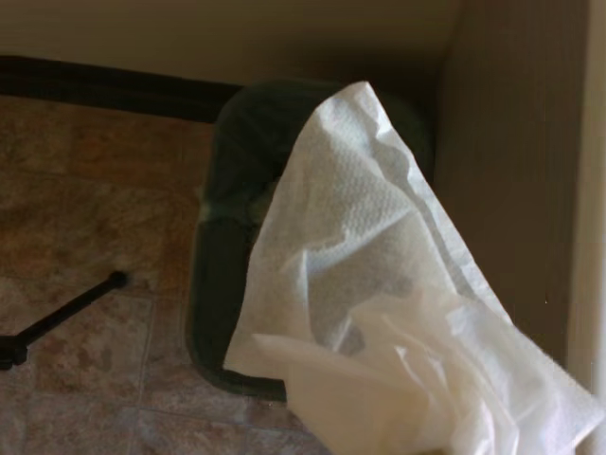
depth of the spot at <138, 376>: 103.7 cm
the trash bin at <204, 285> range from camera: 67.5 cm
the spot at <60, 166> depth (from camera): 108.0 cm
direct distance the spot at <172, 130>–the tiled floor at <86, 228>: 24.4 cm
